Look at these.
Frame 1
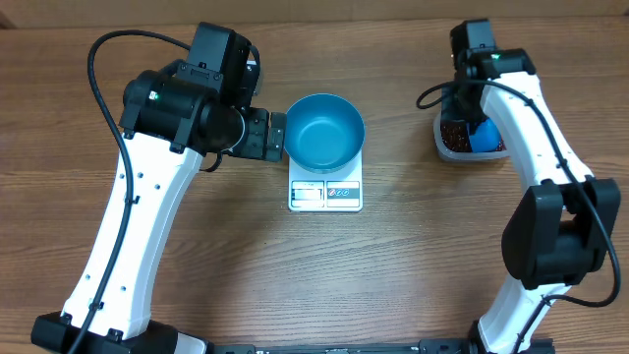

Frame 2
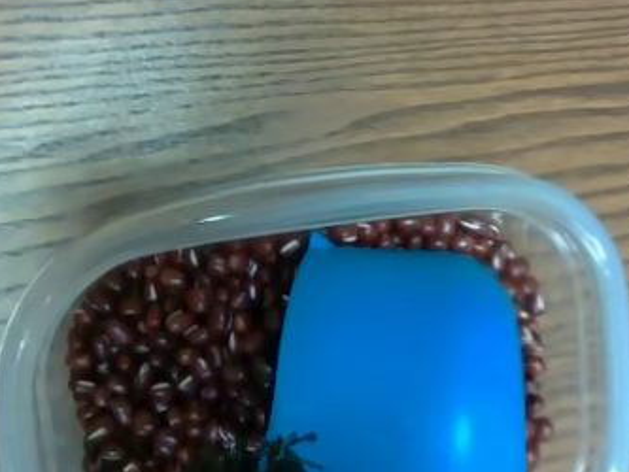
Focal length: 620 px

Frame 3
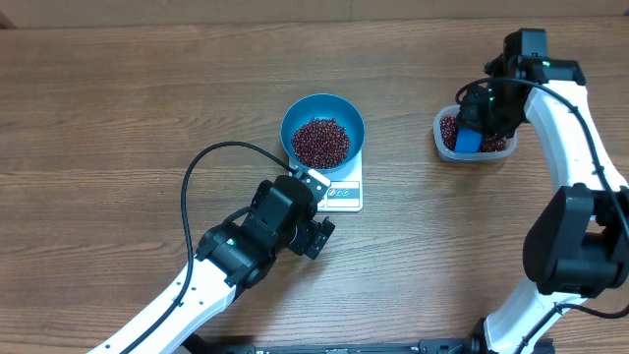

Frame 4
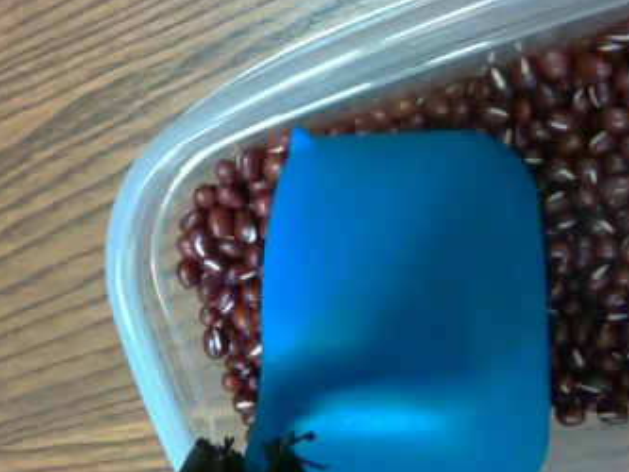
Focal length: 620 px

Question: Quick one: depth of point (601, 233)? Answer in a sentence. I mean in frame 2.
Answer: The depth of point (601, 233) is 16.7 cm.

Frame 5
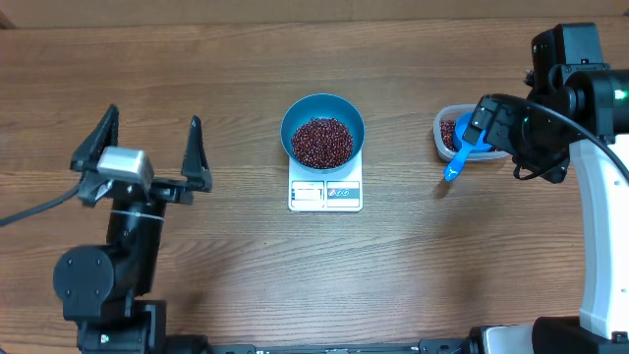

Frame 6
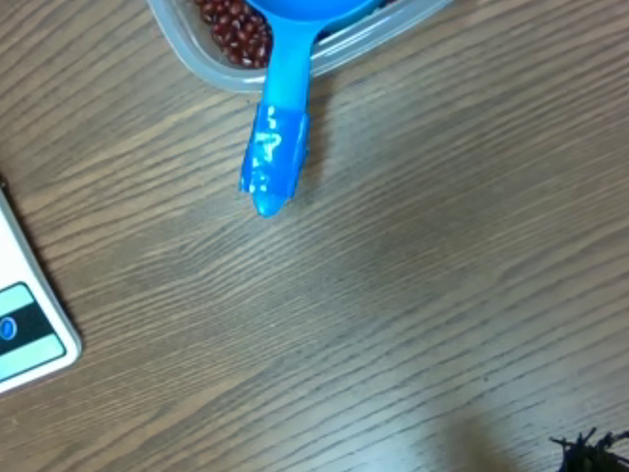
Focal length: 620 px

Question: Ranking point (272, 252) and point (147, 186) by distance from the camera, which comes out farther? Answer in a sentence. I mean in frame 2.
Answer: In terms of distance to the camera, between point (272, 252) and point (147, 186) the larger belongs to point (147, 186).

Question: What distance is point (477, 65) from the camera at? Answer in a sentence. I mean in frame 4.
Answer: The depth of point (477, 65) is 16.3 cm.

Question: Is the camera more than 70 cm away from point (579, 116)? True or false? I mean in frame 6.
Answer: false

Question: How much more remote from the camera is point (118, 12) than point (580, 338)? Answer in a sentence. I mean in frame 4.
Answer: Along the optical axis, point (118, 12) is offset behind point (580, 338) by 3.7 cm.

